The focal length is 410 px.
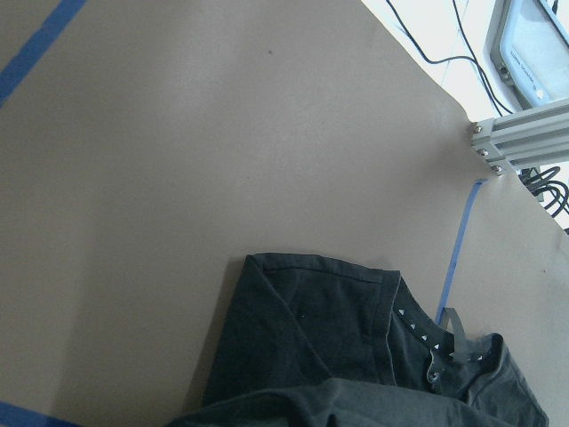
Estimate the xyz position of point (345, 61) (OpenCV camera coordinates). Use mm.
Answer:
(54, -137, 368)

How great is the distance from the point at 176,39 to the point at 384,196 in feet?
0.717

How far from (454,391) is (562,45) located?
765 millimetres

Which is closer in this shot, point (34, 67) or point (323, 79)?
point (34, 67)

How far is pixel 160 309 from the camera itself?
25.7 cm

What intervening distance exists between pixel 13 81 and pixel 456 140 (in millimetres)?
405

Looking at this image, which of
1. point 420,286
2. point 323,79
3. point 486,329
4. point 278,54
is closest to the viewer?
point 278,54

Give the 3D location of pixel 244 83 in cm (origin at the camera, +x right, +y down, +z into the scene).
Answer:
(-3.0, -9.8, 30.7)

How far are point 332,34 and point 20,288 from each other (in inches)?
12.02

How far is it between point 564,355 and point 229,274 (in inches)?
20.30

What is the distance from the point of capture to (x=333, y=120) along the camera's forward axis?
0.354 metres

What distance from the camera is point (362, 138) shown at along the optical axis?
37.1cm

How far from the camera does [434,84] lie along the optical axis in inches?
17.28

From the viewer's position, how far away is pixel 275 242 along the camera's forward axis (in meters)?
0.310

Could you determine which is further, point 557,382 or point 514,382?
point 557,382

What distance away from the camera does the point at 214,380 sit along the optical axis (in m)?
0.268

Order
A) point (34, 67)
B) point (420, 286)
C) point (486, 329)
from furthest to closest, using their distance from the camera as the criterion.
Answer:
point (486, 329)
point (420, 286)
point (34, 67)

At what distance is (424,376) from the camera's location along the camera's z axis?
0.383 meters

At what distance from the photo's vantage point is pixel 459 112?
0.458 metres

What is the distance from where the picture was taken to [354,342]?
1.115 feet

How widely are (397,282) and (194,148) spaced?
8.31 inches

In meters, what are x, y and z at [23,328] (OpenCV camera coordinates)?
(-0.137, 0.059, 0.215)

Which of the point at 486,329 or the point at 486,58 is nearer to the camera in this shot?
the point at 486,329
